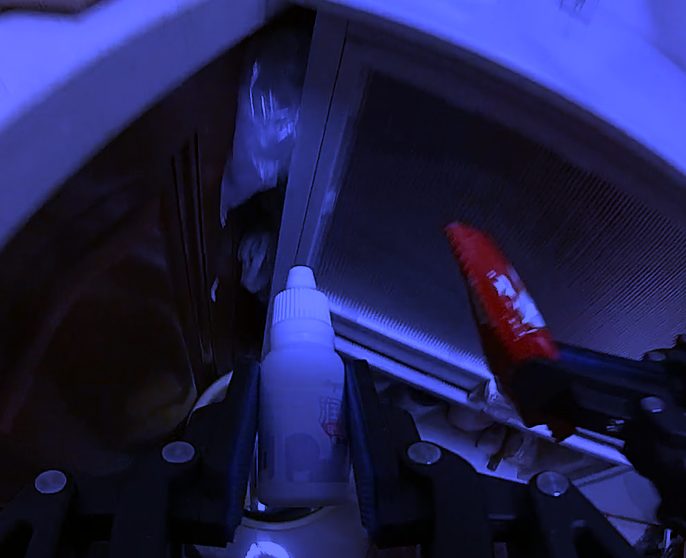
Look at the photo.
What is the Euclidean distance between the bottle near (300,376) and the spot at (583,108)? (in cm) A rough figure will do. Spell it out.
eighteen centimetres
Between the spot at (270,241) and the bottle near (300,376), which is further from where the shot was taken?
the spot at (270,241)
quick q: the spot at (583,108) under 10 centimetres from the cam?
no
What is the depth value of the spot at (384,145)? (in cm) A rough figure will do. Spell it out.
twenty-six centimetres
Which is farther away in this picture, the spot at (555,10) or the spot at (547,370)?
the spot at (555,10)
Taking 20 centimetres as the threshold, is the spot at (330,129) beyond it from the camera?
yes
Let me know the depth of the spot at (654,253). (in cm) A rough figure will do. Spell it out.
twenty-four centimetres
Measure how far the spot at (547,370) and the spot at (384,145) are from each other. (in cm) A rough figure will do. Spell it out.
nineteen centimetres
